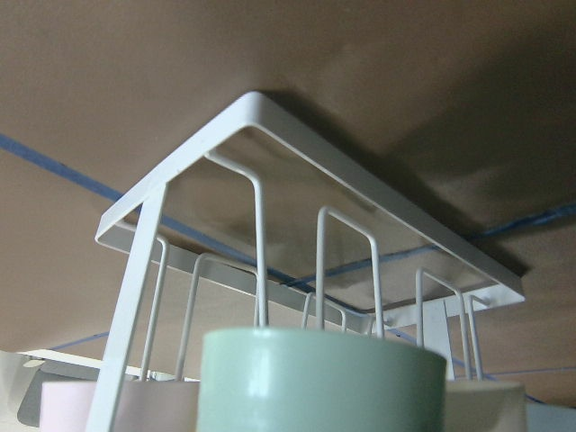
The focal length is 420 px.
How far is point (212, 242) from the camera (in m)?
0.245
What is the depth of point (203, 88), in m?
0.144
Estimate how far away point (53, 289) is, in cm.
32.4
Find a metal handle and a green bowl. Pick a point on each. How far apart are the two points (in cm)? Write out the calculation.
Metal handle: pixel (327, 211), depth ≈ 18.7 cm
Green bowl: pixel (271, 380), depth ≈ 9.9 cm
Offset across the image ≈ 4.7 cm
Depth offset = 18.7 − 9.9 = 8.8 cm
Total distance = √(offset across the image² + depth offset²) = √(4.7² + 8.8²) = 10.0 cm
